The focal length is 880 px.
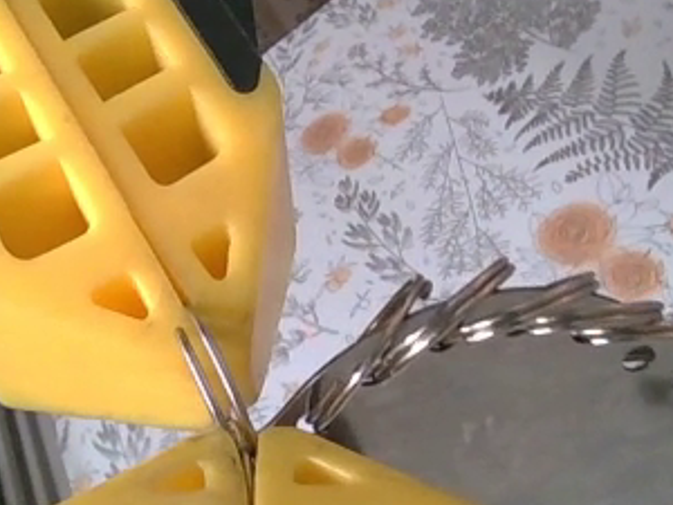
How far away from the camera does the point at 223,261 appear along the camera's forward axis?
10.5 cm

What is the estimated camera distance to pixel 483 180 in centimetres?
54.4

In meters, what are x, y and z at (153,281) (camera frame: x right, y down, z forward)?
(-0.021, 0.003, 0.099)

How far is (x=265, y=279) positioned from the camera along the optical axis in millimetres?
108

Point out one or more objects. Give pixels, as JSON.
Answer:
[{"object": "keyring", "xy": [225, 382]}]

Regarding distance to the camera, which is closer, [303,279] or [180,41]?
[180,41]

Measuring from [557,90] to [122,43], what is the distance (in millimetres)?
486

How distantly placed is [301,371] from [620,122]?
0.769 feet

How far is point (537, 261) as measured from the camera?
492 mm

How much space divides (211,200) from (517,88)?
0.503 m

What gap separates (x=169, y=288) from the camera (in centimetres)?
10.0

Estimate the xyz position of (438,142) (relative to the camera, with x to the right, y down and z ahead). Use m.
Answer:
(0.066, -0.073, 0.583)

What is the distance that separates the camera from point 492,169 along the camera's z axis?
545mm

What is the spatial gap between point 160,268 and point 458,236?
436 millimetres

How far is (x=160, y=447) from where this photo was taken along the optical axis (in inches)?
20.93

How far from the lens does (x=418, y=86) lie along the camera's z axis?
62.5 cm

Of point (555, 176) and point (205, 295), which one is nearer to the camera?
point (205, 295)

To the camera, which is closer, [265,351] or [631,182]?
[265,351]
